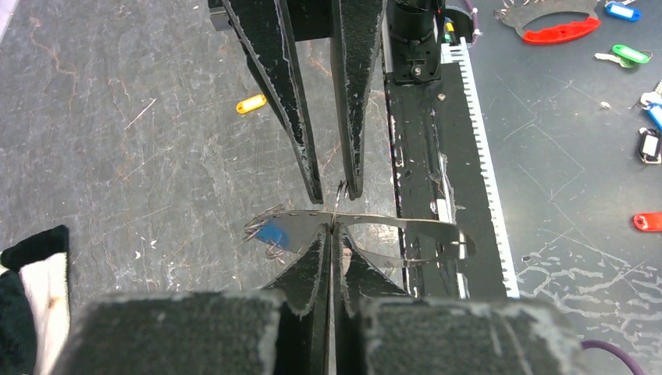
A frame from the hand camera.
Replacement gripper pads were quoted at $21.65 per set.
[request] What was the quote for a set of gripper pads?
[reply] $21.65 per set.
[request] depth of the point at (250, 104)
Measure in centimetres.
[reply] 51.8 centimeters
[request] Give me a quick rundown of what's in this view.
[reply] Black gripper fingers are over a scuffed grey surface, with a thin flat metal piece near their tips. Colored key tags and a tool with a red handle are scattered about, mostly on the right. A dark strip with a white toothed edge runs down the middle, and there's some black and white fabric at the left.
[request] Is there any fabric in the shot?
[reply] Yes, at the left edge.
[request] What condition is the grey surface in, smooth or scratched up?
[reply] It's scratched and scuffed all over.
